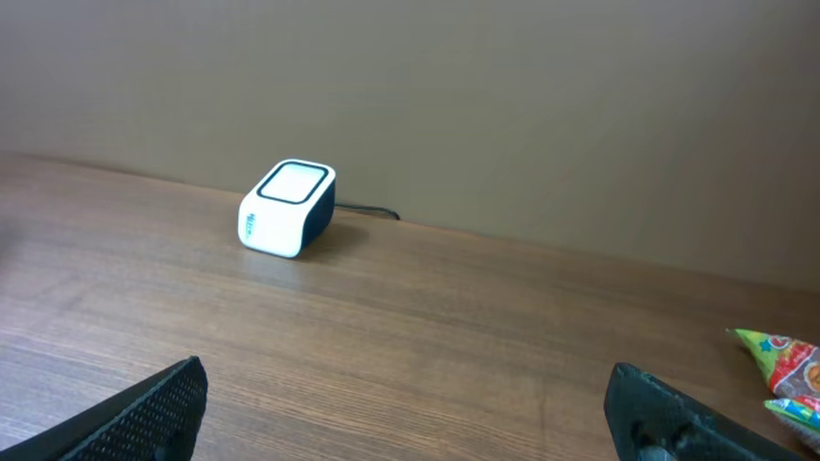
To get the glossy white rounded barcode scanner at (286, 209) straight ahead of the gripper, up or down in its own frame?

Down.

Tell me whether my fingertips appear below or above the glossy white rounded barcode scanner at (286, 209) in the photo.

Below.

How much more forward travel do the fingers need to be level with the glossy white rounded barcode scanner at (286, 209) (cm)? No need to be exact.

About 39 cm.

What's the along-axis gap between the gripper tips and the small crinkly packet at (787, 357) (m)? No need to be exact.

About 0.22 m.

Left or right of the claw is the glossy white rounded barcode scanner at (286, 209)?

Left.

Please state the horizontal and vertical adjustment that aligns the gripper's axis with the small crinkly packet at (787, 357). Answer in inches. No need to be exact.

13 in to the right and 7 in down.

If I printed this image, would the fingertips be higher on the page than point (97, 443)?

Yes.

